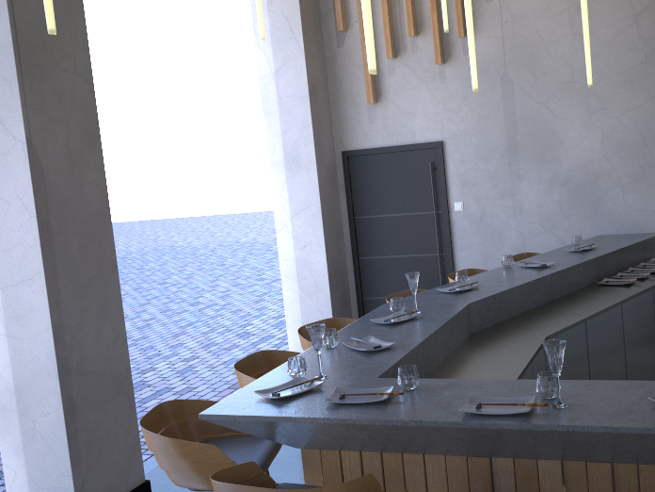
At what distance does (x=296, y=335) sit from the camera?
807cm

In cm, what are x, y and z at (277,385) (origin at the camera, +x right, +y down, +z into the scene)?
(-21, 59, 355)

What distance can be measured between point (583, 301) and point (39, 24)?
146 inches

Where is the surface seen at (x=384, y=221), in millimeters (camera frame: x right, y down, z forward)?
(548, -240, 8001)

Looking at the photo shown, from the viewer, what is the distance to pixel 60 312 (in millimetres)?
4673

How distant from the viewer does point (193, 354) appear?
9561mm

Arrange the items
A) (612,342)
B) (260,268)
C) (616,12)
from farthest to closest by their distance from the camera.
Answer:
1. (260,268)
2. (616,12)
3. (612,342)

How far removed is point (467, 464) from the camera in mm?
3051

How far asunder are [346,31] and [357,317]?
277cm

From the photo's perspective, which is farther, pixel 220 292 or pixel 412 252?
pixel 220 292

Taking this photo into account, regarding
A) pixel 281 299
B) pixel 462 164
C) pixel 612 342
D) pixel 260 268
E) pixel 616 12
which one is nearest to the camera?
pixel 612 342

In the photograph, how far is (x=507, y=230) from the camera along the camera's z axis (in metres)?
7.53

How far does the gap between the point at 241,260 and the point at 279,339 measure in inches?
335

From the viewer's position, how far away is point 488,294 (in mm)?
5042

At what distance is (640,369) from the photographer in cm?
554

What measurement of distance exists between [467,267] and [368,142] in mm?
1511

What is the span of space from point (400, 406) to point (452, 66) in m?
5.06

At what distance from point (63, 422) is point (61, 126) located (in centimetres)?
164

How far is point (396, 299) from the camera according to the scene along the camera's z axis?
4.75 meters

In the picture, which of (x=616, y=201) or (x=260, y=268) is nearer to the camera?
(x=616, y=201)

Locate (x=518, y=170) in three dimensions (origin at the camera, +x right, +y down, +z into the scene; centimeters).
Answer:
(171, -68, 741)

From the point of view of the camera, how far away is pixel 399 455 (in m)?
3.16

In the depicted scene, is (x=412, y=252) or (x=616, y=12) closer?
(x=616, y=12)
